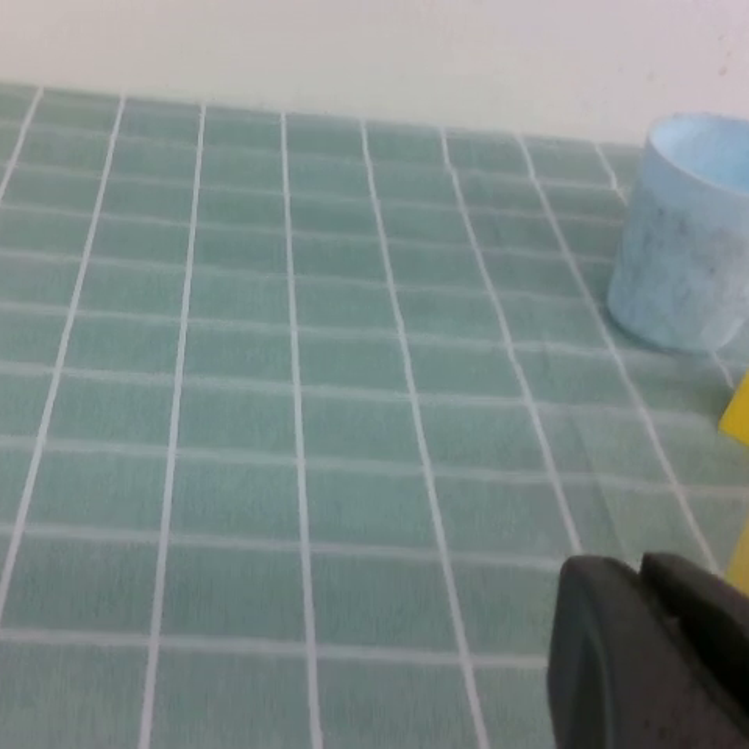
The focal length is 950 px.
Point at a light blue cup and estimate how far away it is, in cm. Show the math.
Position in the image: (702, 233)
Edge pixels: (676, 349), (723, 117)
Size in pixels = √((723 − 676)² + (349 − 117)²) = 237 px
True size ≈ 10.1 cm
Distance = focal length × true size / size in pixels = 950 × 10.1 / 237 = 40.5 cm
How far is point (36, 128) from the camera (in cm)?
52.3
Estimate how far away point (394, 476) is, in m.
0.35
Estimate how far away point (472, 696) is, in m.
0.28
